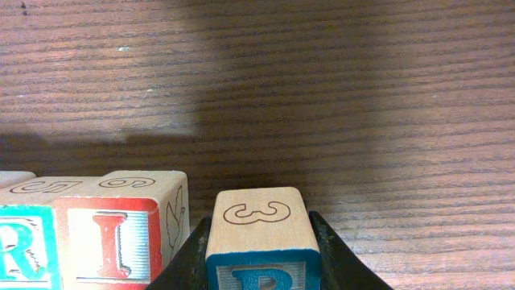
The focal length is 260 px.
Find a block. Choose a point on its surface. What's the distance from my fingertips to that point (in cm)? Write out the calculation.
Where the fingertips would meet: pixel (254, 239), depth ≈ 9.5 cm
Block: pixel (263, 252), depth ≈ 6.7 cm
Forward = object depth − fingertip depth = 6.7 − 9.5 = -2.8 cm
Right of the fingertips ≈ 0.2 cm
Down from the fingertips ≈ -0.7 cm
Straight-line distance = √(forward² + right² + down²) = √((-2.8)² + 0.2² + (-0.7)²) = 2.9 cm
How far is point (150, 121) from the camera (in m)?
0.100
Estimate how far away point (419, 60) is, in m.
0.096
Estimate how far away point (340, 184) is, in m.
0.103
